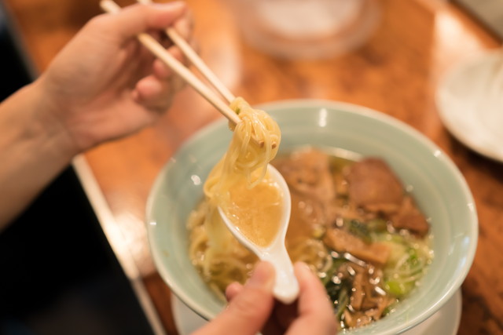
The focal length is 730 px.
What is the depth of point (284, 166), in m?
0.58
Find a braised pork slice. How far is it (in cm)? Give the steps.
Pixel: (309, 188)
Edge pixels: (301, 151), (318, 227)
Span in the image = sqrt((318 - 301)**2 + (227 - 151)**2) = 78 px
Real span ~ 6.0 cm
Depth = focal length * real span / span in the image = 730 * 6.0 / 78 = 56.2 cm
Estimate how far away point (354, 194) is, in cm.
55.3
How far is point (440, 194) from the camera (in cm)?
50.9
